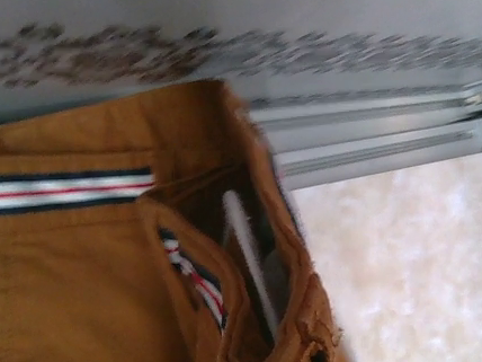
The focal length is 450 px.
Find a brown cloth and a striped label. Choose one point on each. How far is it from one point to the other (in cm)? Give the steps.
Brown cloth: at (86, 333), depth ≈ 23.3 cm
Striped label: at (8, 194), depth ≈ 22.1 cm
Offset in the image plane ≈ 8.0 cm
Depth offset = 23.3 − 22.1 = 1.2 cm
Distance = √(offset in the image plane² + depth offset²) = √(8.0² + 1.2²) = 8.1 cm
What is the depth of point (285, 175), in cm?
33.2
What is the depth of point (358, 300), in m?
0.371
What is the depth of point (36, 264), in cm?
22.7
